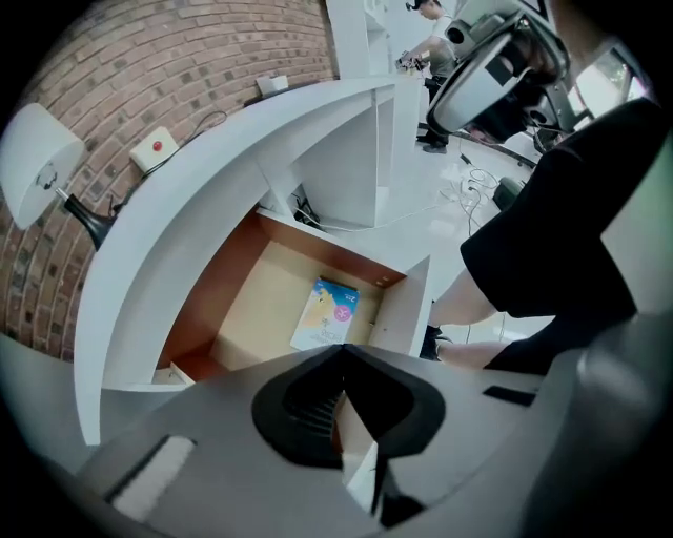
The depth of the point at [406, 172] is 46.8 in.
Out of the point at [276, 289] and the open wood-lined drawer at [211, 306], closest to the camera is the open wood-lined drawer at [211, 306].
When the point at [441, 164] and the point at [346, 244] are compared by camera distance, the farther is the point at [441, 164].
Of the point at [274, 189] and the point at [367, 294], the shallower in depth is the point at [274, 189].
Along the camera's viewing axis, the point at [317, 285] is 11.8 in out.
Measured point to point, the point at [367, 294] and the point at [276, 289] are 7.2 in apart.
